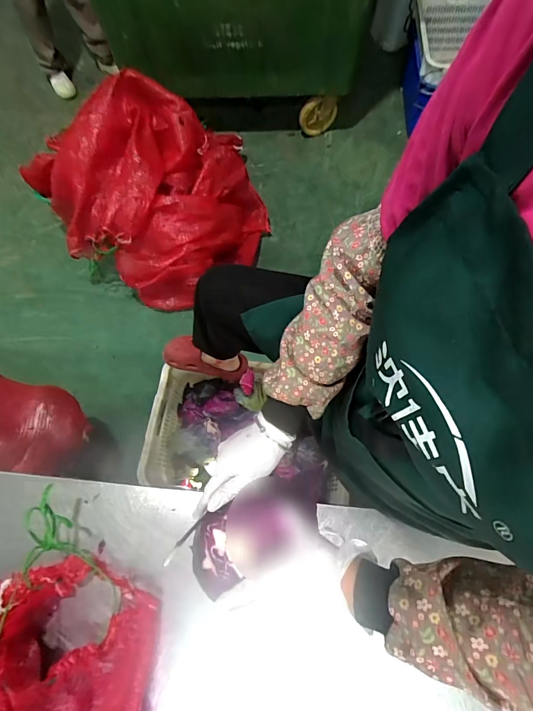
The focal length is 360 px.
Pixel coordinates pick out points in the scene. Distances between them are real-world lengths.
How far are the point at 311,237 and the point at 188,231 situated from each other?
62.0cm

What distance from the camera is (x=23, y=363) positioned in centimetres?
153.7

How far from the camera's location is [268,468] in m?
0.442

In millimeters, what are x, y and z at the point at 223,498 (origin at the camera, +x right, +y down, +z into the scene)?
(-53, 176, 447)

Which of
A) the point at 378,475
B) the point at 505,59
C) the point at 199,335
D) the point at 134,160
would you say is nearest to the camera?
the point at 505,59

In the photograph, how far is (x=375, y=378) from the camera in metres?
0.326

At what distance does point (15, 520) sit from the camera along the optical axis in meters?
0.597

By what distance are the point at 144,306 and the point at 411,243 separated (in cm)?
149.9

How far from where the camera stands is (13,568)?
1.894ft

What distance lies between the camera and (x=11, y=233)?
1805 millimetres

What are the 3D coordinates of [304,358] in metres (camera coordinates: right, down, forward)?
(0.046, 0.003, 0.435)

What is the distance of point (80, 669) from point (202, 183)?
4.704 feet

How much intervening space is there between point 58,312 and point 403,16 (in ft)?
7.439

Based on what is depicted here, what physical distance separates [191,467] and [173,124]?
1277mm

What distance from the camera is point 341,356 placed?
1.417 ft

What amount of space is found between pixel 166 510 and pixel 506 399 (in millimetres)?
526

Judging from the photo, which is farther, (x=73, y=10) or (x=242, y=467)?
(x=73, y=10)

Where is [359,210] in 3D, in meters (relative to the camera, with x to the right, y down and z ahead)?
(0.433, -0.674, 1.698)

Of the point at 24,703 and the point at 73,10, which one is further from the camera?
the point at 73,10

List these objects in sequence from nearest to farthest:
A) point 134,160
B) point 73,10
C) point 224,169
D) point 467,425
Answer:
point 467,425 → point 134,160 → point 224,169 → point 73,10

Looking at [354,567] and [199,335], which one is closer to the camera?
[354,567]

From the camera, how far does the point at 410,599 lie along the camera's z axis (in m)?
0.326

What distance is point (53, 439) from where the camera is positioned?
1.032 meters
